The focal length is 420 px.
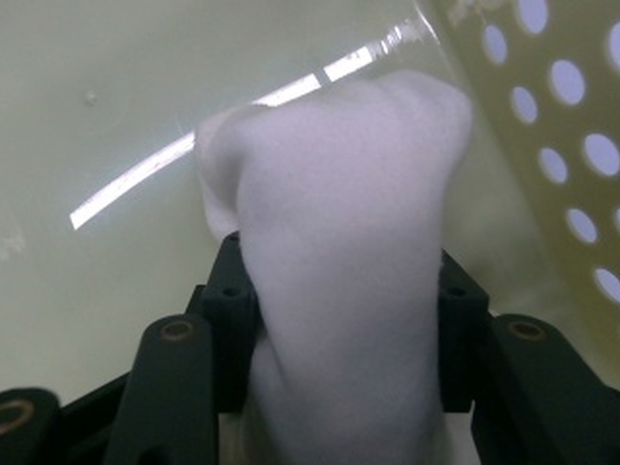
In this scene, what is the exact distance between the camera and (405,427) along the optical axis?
0.244 feet

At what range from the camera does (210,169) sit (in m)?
0.09

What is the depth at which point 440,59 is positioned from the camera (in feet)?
0.39

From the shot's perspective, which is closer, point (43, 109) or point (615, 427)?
point (615, 427)

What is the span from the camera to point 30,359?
0.13 metres

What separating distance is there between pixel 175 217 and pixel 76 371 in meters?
0.06

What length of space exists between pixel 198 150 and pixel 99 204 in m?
0.05

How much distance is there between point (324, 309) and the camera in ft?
0.24

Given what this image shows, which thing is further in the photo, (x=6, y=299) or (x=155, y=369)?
(x=6, y=299)

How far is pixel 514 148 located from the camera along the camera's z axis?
11.1 centimetres

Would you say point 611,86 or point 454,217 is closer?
point 611,86

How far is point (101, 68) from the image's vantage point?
0.12 metres

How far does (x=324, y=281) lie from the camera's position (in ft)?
0.24

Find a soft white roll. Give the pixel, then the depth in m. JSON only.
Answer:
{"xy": [336, 194], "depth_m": 0.074}

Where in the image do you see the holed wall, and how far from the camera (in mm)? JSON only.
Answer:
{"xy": [601, 198], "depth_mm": 88}

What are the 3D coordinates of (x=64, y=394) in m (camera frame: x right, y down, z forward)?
(-0.077, 0.051, 0.127)

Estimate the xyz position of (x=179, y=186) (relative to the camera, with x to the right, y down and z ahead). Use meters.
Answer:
(-0.039, -0.013, 0.123)

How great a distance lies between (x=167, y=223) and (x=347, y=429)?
0.260 feet

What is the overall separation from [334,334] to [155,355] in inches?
1.18
